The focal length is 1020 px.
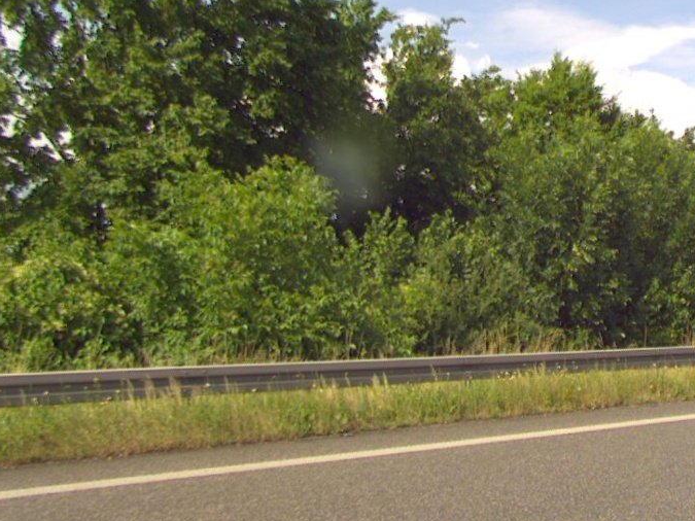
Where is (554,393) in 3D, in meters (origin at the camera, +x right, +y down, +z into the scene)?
(2.82, 1.74, 13.61)

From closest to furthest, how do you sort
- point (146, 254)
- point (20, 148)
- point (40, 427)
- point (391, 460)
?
1. point (391, 460)
2. point (40, 427)
3. point (146, 254)
4. point (20, 148)

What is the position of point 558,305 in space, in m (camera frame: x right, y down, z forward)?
(3.95, 0.80, 18.70)

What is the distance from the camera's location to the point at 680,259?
66.8 feet

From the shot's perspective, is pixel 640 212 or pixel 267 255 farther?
pixel 640 212

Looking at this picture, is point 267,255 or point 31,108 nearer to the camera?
point 267,255

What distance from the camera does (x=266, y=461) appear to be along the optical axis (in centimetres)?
928

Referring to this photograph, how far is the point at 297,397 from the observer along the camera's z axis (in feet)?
37.8

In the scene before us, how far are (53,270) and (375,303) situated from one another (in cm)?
491

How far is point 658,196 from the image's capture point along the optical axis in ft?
72.7

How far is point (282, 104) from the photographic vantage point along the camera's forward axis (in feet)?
62.7

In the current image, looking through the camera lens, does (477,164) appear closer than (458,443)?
No

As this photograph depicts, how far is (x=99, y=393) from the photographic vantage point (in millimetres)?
10543

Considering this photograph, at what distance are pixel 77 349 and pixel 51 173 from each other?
336 inches

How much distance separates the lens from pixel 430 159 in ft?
72.5

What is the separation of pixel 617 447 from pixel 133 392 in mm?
4936

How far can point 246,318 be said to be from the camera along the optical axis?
13985 millimetres

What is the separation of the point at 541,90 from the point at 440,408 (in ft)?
57.8

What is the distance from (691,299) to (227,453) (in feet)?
43.6

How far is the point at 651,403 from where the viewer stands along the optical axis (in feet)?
45.8

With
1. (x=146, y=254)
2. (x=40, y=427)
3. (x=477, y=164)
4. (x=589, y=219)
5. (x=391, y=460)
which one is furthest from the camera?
(x=477, y=164)

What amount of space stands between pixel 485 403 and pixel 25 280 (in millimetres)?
6242

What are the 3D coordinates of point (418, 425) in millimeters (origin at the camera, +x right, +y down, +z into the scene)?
(842, 1847, 11791)
